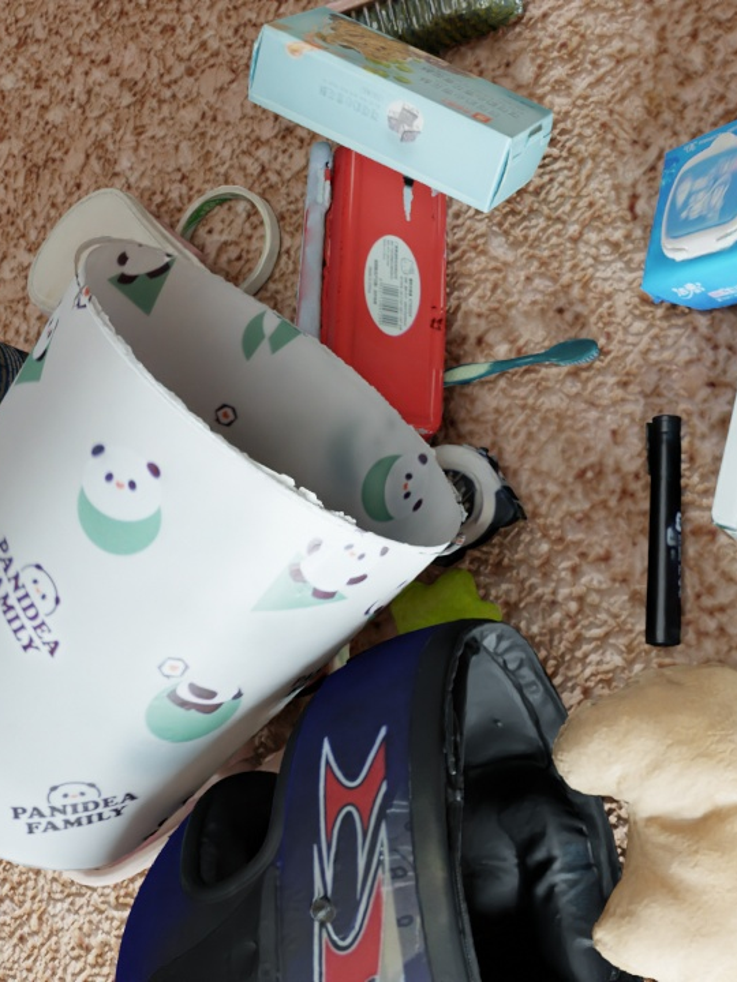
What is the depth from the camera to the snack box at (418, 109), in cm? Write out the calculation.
Opposite edges: (255, 40), (537, 168)
Actual size across the line of sight ≈ 18.9 cm
Size in pixels = √((537 − 255)² + (168 − 40)²) = 310 px
Focal length ≈ 1250 px
Depth = focal length × actual size ÷ size in pixels = 1250 × 18.9 ÷ 310 = 76.2 cm
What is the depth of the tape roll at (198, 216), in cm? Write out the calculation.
Opposite edges: (191, 204), (272, 272)
Actual size across the line of sight ≈ 7.5 cm
Size in pixels = √((272 − 191)² + (272 − 204)²) = 106 px
Depth = focal length × actual size ÷ size in pixels = 1250 × 7.5 ÷ 106 = 88.4 cm
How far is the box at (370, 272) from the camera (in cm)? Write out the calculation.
Opposite edges: (316, 142), (431, 436)
Actual size across the line of sight ≈ 20.2 cm
Size in pixels = √((431 − 316)² + (436 − 142)²) = 316 px
Depth = focal length × actual size ÷ size in pixels = 1250 × 20.2 ÷ 316 = 79.9 cm
